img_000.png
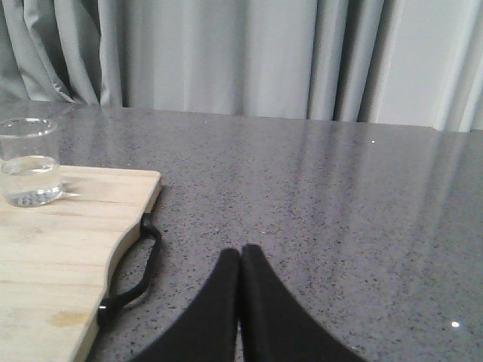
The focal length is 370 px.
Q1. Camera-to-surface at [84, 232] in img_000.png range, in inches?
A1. 10.7 inches.

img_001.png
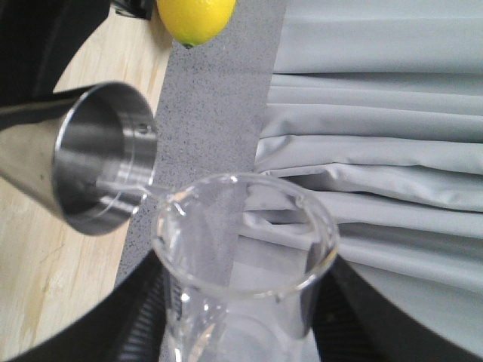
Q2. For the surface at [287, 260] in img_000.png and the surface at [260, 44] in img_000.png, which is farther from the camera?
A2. The surface at [260, 44] in img_000.png.

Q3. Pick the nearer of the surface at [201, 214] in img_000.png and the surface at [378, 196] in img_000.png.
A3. The surface at [201, 214] in img_000.png.

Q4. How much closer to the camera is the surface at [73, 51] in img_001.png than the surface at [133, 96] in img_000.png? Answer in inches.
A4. 22.0 inches.

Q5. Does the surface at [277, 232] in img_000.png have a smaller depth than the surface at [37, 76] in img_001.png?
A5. No.

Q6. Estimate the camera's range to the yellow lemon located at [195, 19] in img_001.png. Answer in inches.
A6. 11.0 inches.

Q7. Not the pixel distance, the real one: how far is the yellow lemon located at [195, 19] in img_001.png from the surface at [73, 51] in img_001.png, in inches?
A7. 6.2 inches.

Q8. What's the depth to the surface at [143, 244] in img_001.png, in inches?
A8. 14.7 inches.

